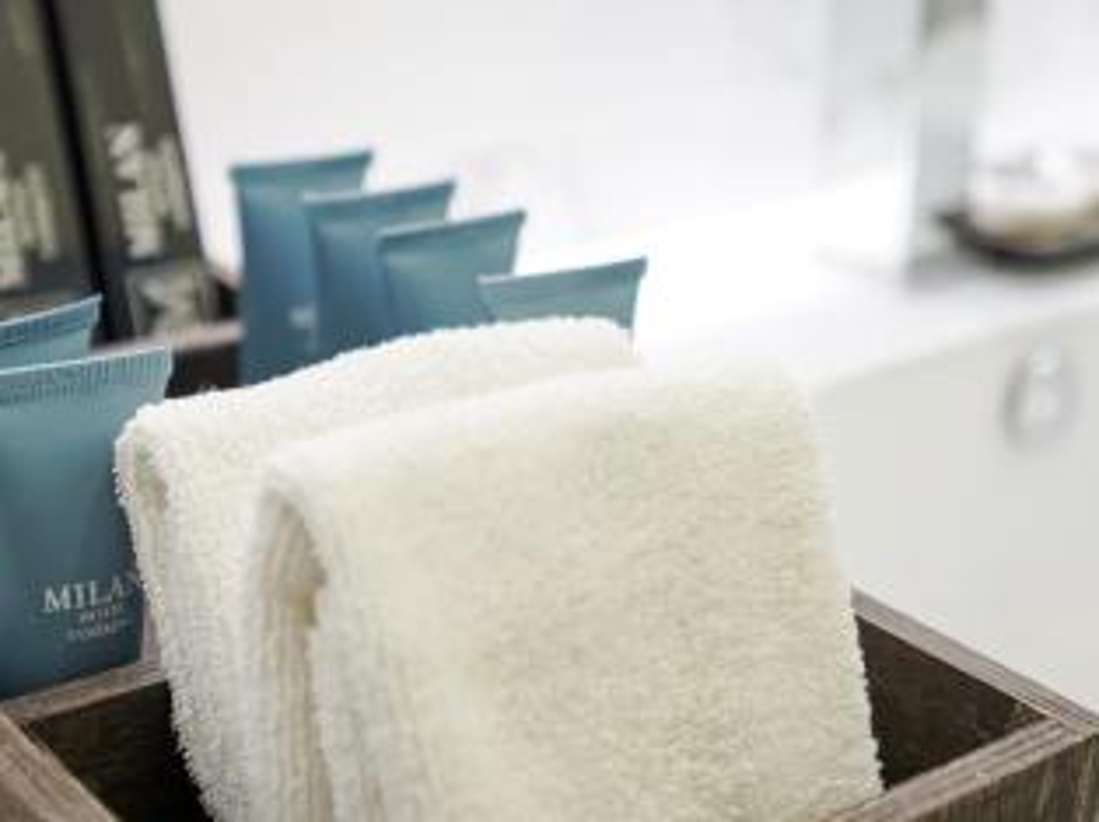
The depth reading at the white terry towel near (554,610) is 62 centimeters.
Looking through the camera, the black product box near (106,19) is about 87 centimeters away.
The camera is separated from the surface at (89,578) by 68 centimeters.
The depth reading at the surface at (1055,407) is 105 centimeters.
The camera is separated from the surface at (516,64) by 106 centimeters.
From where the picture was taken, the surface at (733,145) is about 115 centimeters away.
